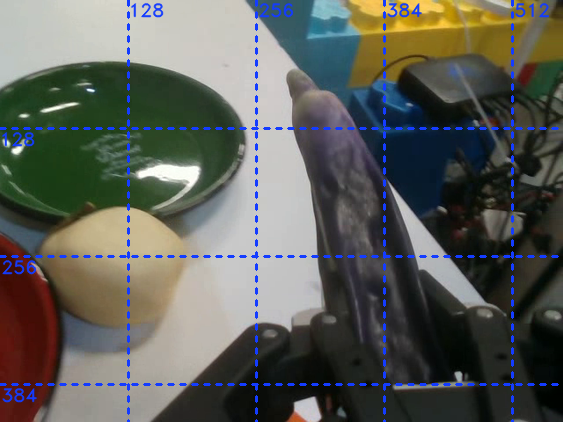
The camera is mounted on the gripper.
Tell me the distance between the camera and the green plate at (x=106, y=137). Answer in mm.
488
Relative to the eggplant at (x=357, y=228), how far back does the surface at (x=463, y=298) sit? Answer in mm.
246
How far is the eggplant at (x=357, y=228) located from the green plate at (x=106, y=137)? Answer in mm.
369
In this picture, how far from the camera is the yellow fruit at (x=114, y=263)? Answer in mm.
316
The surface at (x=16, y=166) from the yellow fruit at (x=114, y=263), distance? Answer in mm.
183
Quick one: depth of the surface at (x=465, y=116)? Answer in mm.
1047
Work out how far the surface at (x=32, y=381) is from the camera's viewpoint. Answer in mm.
300
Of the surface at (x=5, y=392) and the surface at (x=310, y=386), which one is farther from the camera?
surface at (x=5, y=392)
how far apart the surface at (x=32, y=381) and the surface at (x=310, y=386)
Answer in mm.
223
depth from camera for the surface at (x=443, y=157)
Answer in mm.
1113
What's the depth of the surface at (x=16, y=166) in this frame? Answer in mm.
439
